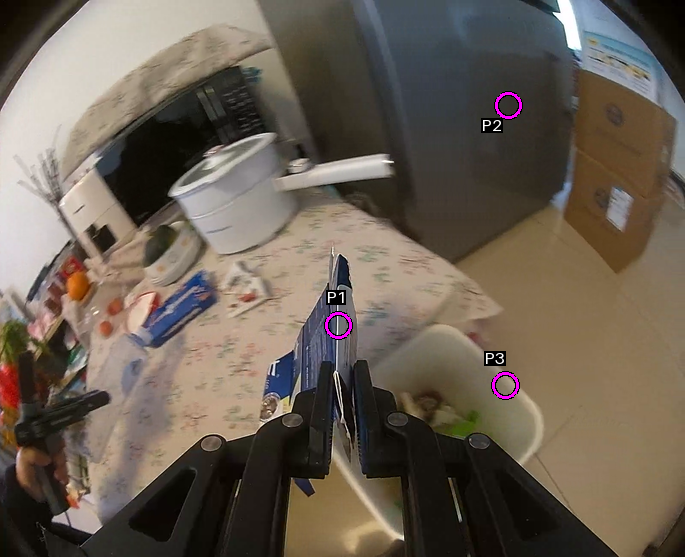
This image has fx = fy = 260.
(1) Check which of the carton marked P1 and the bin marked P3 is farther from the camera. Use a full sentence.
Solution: Of the pair the carton marked P1 and the bin marked P3, the one farther out is the bin.
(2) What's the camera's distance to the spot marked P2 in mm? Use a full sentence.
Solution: The distance between the lens and the spot marked P2 is 408mm.
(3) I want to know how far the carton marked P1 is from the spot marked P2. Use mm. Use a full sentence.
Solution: The distance from the carton marked P1 to the spot marked P2 is 690mm.
